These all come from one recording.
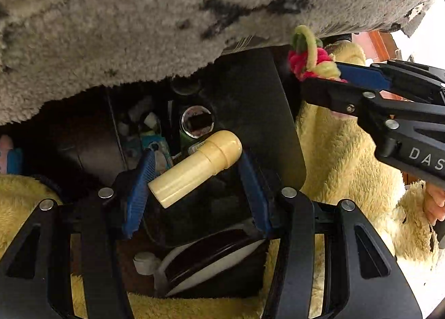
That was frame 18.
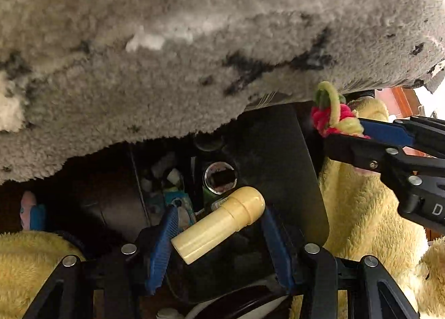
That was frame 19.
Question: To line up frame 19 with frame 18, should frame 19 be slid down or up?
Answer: Up

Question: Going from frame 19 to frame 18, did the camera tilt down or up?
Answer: Down

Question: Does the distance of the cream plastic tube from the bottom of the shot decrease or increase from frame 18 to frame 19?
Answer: Decrease

